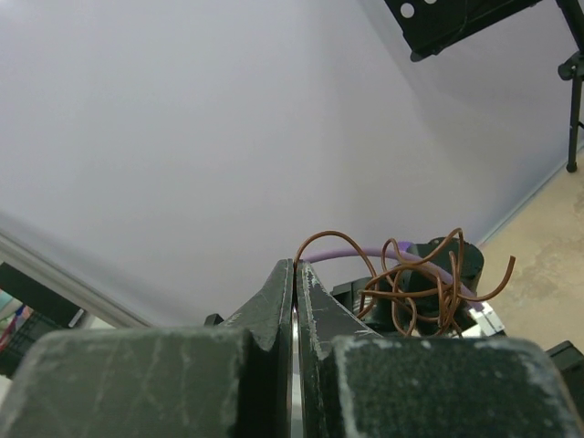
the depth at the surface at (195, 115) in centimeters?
62.3
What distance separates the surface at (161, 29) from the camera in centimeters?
56.9
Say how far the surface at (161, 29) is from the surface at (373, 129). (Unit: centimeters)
41.2
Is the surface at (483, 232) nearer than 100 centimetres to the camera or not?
Yes
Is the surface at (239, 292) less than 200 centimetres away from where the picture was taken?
Yes
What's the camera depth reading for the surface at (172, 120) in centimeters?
61.7
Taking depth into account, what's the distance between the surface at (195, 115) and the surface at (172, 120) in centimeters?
4.1
